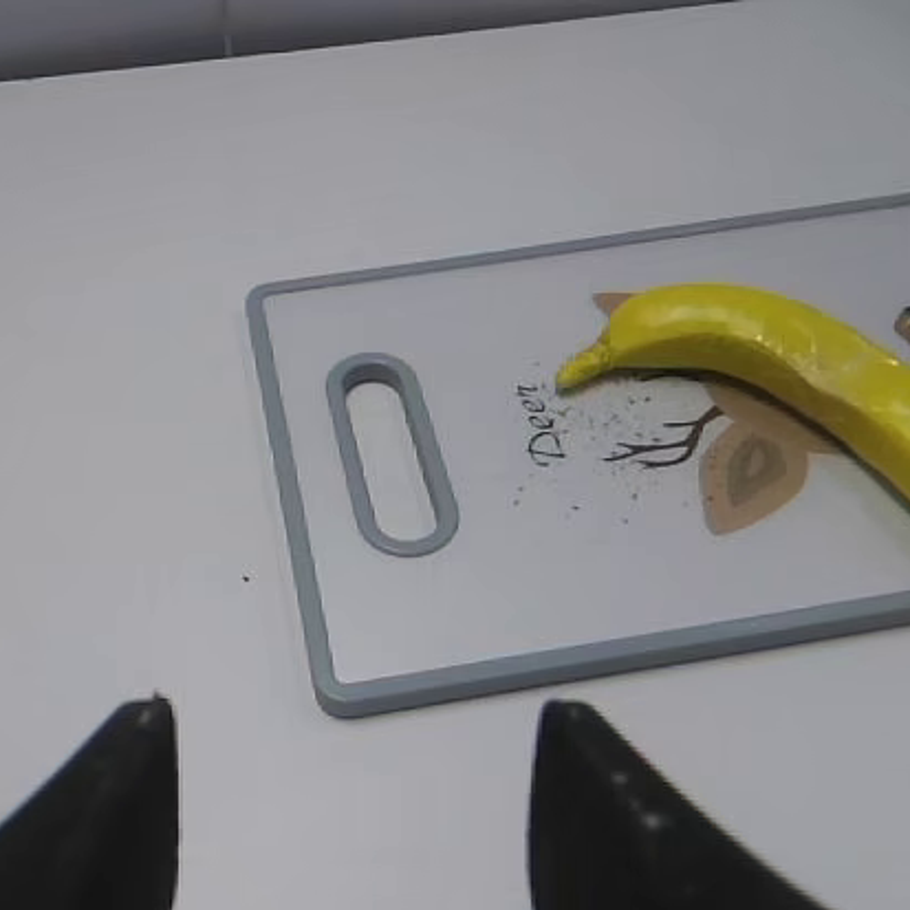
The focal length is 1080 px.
**Question:** How much do the fingers need to go left or right to get in line with the cutting board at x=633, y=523?
**Answer:** Looks like 11.1 cm to the right.

**Question:** If the end effector travels 40 cm straight along where it's pointed, does it stop short of the cutting board? (Y/N)
**Answer:** N

